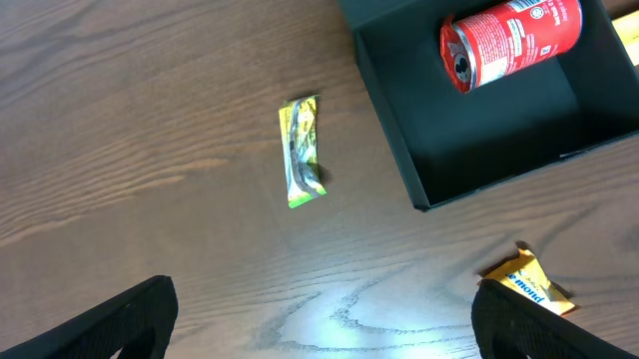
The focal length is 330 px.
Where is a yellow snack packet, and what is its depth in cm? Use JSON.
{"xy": [520, 274], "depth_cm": 31.5}
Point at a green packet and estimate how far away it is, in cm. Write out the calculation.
Pixel: (298, 111)
Endpoints: (296, 99), (307, 201)
Apparent size = sqrt((307 - 296)^2 + (201 - 99)^2) = 103 px
Actual size: about 11.3 cm
Depth = focal length * actual size / apparent size = 330 * 11.3 / 103 = 36.2 cm
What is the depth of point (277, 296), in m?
0.379
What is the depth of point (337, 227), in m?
0.371
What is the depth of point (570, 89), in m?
0.337
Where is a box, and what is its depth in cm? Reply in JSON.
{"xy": [473, 139], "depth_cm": 34.9}
